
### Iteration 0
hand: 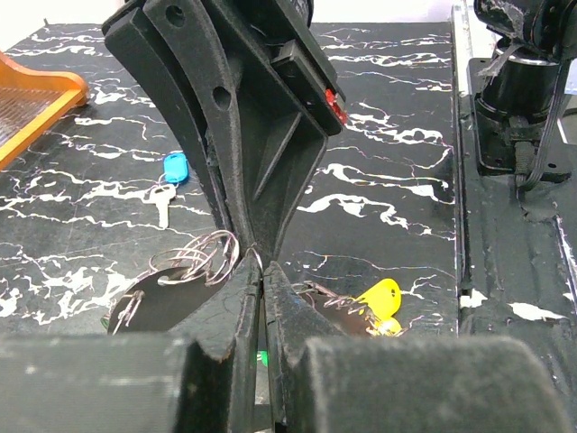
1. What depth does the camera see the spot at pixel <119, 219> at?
Approx. 0.335 metres

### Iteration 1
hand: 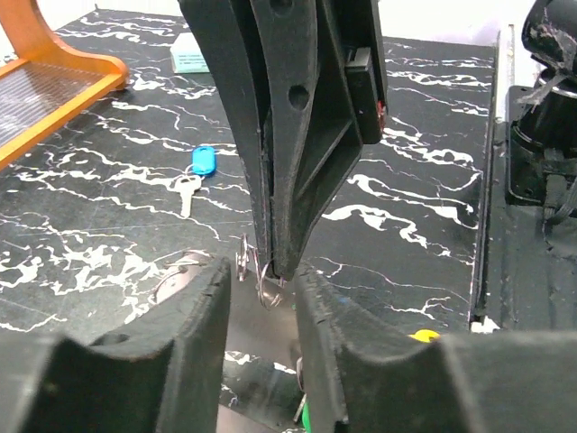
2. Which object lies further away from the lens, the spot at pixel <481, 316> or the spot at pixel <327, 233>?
The spot at pixel <327, 233>
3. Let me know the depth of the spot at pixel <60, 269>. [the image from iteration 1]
Approx. 0.295 metres

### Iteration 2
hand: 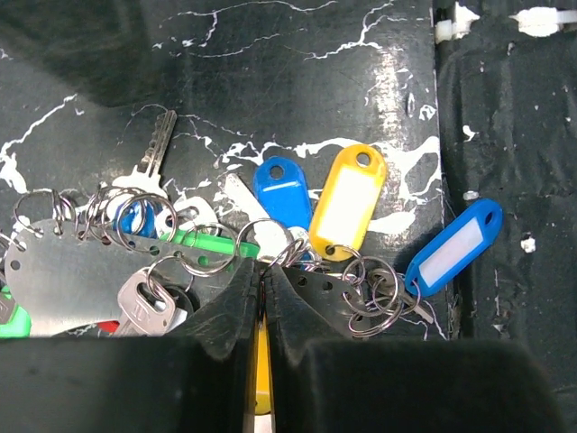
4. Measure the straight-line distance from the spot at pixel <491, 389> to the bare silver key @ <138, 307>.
Approx. 0.145 metres
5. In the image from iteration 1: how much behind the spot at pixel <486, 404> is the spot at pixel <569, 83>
Approx. 0.298 metres
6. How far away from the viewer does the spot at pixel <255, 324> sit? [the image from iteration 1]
Approx. 0.260 metres
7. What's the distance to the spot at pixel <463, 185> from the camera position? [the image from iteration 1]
Approx. 0.352 metres
